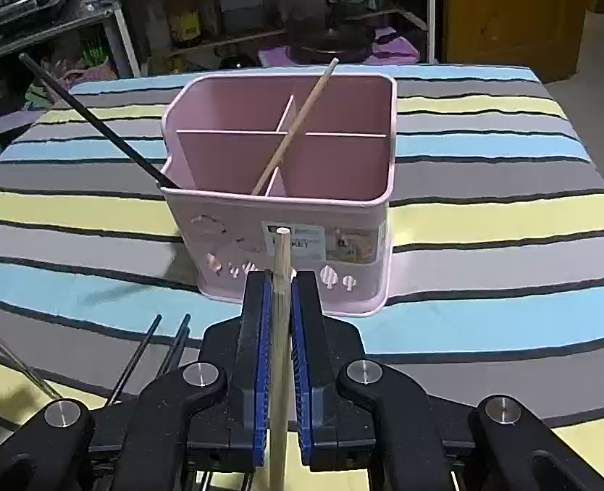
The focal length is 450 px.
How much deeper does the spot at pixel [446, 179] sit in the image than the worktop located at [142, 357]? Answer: Approximately 8.9 cm.
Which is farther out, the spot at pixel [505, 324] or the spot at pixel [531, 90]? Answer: The spot at pixel [531, 90] is further.
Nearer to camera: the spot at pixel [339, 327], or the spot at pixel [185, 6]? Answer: The spot at pixel [339, 327], by the look of it.
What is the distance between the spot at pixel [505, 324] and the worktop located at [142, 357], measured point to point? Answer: Around 26.1 cm, point to point.
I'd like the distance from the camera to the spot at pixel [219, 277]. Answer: The spot at pixel [219, 277] sits about 32.7 cm away.
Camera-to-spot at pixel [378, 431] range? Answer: Depth: 7.3 cm.
